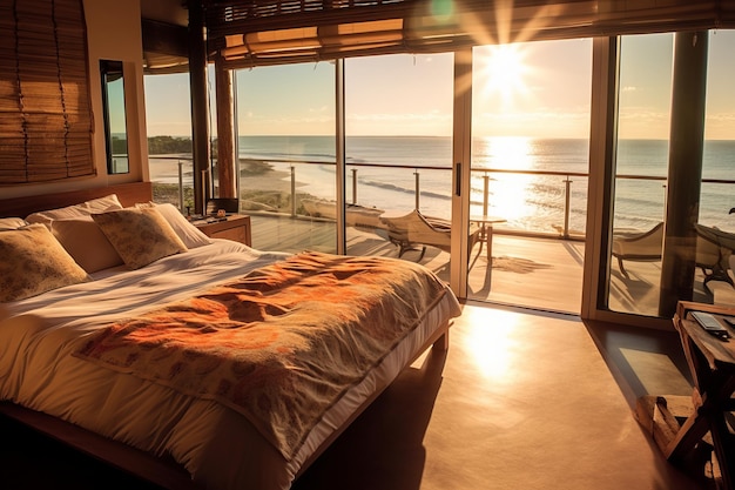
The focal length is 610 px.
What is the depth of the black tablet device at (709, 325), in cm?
259.2
